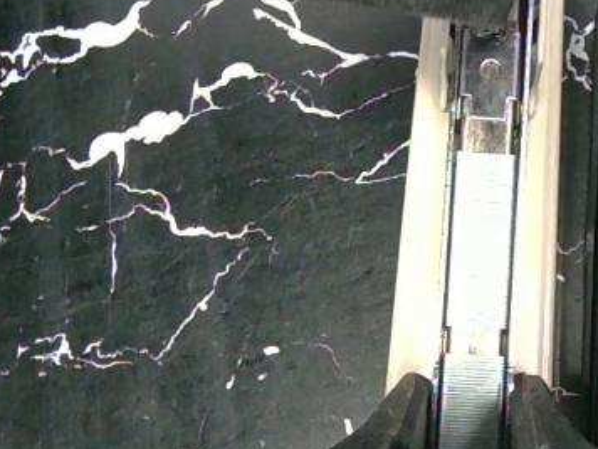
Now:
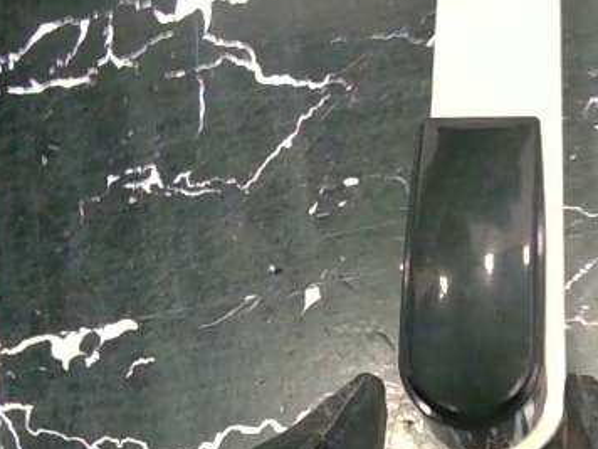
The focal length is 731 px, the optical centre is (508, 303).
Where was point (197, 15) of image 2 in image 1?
[110, 159]
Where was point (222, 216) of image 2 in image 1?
[134, 392]
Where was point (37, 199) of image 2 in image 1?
out of view
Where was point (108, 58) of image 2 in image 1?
[20, 212]
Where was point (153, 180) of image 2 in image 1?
[63, 351]
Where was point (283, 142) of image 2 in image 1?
[198, 304]
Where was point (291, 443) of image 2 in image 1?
on the gripper
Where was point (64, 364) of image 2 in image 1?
out of view
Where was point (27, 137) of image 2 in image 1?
out of view
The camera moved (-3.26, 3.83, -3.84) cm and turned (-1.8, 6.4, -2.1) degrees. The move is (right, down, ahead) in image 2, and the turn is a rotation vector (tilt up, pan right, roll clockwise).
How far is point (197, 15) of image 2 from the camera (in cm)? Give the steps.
Same point in image 1: (110, 159)
Lens distortion: small
Without the rotation = (110, 159) rotated by (1.8, -6.4, 2.1) degrees = (0, 106)
Disparity in x = 0 - 197 = -197 px
Pixels from centre = 0 - 508 = -508 px
Depth = (focal length * move right - pixels from centre * move ahead) / disparity = (731 * (-3.26) - (-508) * (-3.84)) / (-197) = (-2383.06 - 1950.72) / (-197) = -4333.78 / (-197) = 22.0 cm
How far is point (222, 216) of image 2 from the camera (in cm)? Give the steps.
Same point in image 1: (134, 392)
Lens distortion: small
Without the rotation = (134, 392) rotated by (1.8, -6.4, 2.1) degrees = (23, 358)
Disparity in x = 23 - 222 = -199 px
Pixels from centre = 23 - 508 = -485 px
Depth = (focal length * move right - pixels from centre * move ahead) / disparity = (731 * (-3.26) - (-485) * (-3.84)) / (-199) = (-2383.06 - 1862.4) / (-199) = -4245.46 / (-199) = 21.3 cm
